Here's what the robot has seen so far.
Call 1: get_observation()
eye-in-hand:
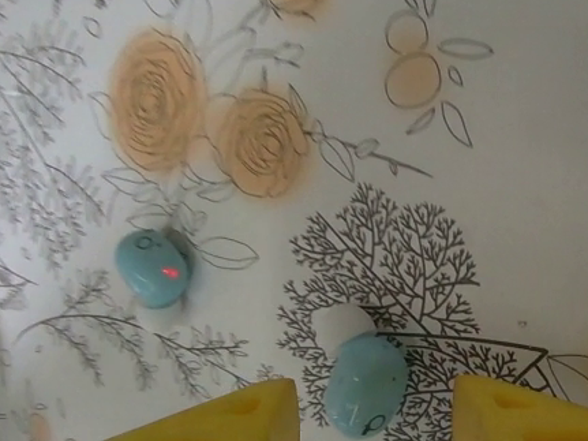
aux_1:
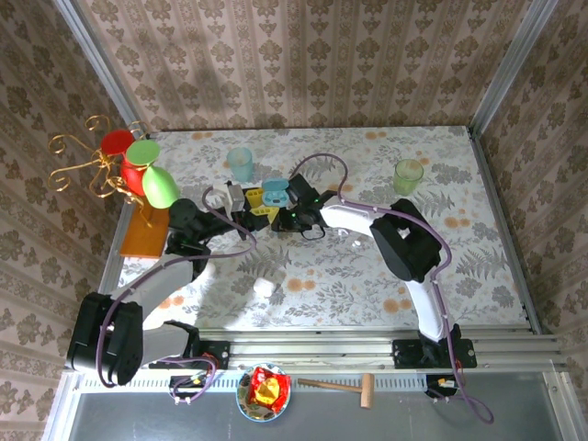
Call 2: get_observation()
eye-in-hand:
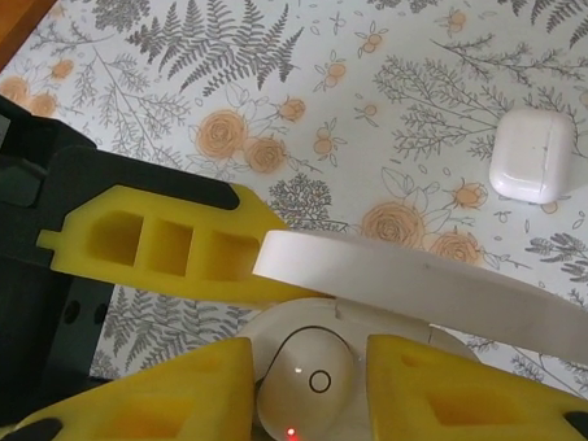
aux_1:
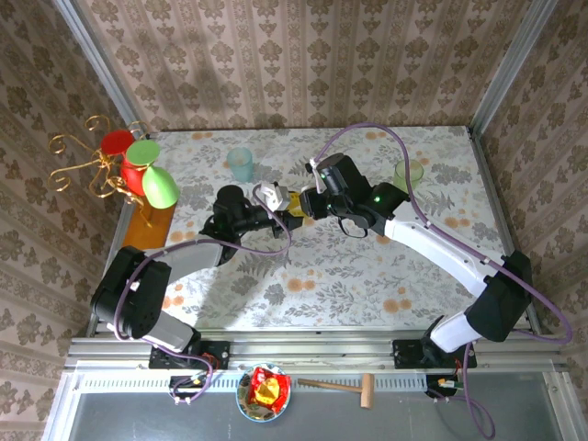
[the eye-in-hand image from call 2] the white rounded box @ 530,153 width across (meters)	0.044
